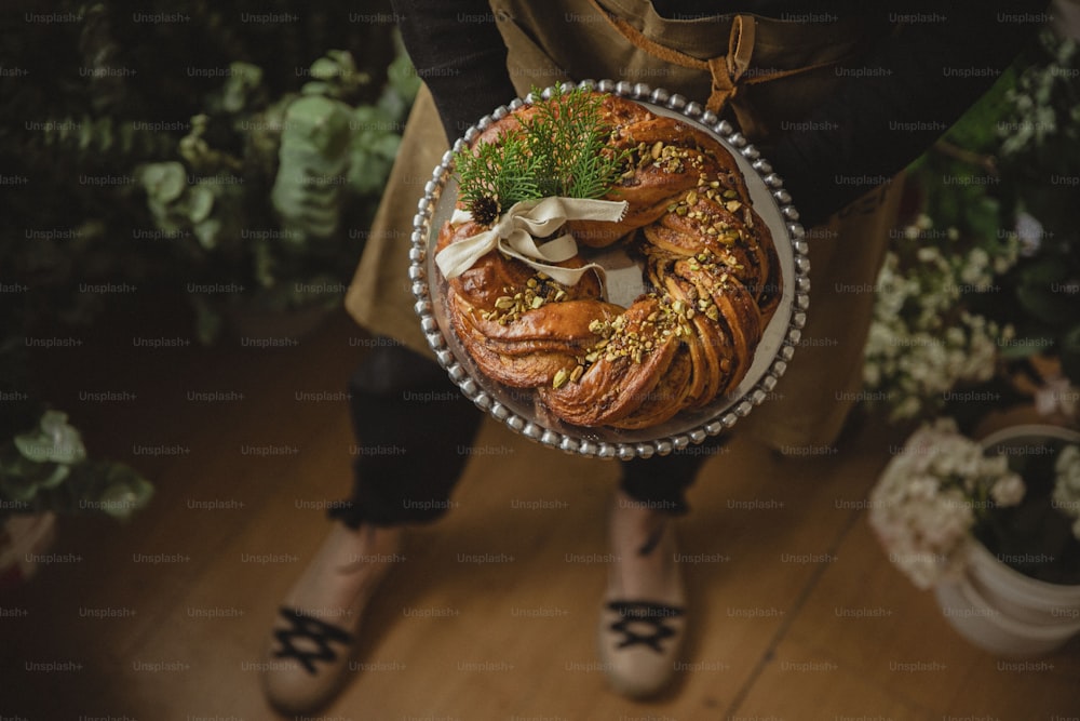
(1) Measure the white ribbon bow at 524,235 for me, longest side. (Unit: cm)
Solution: It's about 15.0 cm long.
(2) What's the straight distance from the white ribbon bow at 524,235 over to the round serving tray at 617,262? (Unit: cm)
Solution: Around 9.9 cm.
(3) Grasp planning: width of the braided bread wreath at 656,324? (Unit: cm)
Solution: roughly 29.6 cm
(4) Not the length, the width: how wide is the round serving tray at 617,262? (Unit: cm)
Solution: Approximately 31.3 cm.
